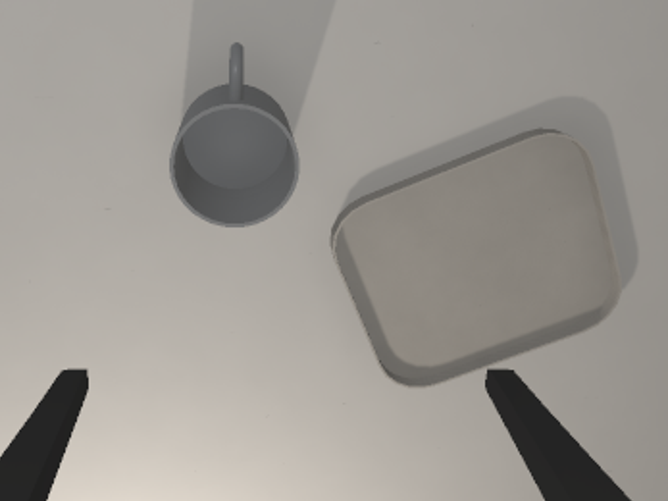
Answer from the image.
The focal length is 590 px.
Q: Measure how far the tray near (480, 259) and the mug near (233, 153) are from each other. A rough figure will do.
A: 24 cm
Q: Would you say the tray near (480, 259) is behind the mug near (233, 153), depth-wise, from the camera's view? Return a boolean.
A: True
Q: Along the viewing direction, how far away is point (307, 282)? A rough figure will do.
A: 54 cm
